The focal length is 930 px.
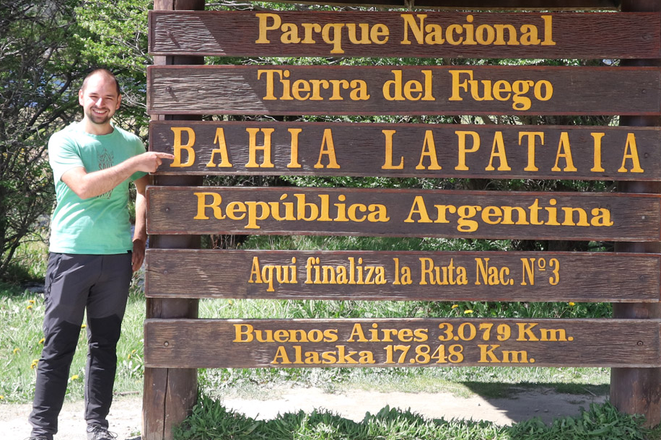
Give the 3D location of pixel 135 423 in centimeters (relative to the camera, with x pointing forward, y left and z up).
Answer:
(566, 115, -119)

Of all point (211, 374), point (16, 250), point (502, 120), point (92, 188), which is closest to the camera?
point (92, 188)

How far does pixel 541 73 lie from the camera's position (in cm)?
497

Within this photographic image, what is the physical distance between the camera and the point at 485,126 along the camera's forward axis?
496 cm

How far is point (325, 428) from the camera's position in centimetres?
515

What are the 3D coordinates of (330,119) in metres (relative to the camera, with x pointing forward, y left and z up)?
(5.54, 0.00, 0.61)

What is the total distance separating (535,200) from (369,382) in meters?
2.06

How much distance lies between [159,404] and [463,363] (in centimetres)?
167

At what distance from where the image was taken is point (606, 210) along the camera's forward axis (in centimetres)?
504

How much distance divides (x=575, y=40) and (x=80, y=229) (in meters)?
2.83

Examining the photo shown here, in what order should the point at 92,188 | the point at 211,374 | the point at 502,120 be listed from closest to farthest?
the point at 92,188 → the point at 211,374 → the point at 502,120

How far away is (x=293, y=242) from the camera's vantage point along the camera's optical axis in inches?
424

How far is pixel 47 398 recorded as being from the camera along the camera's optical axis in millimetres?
4983

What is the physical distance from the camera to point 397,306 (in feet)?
26.9

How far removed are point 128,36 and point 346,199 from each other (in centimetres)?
669

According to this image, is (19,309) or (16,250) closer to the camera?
(19,309)

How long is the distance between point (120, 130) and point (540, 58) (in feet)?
7.62

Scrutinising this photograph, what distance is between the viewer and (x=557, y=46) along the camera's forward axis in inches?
195

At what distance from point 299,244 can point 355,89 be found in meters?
5.91

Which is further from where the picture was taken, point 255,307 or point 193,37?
point 255,307

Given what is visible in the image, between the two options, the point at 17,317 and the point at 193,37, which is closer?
the point at 193,37

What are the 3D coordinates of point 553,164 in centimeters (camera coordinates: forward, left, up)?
(504, -122, 30)

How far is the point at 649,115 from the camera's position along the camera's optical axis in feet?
16.3
